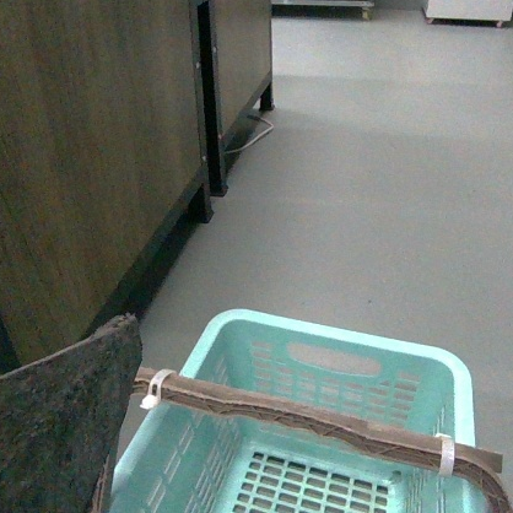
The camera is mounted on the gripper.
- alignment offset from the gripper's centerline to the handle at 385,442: Right 5 centimeters / down 19 centimeters.
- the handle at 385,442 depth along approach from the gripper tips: 11 centimeters.
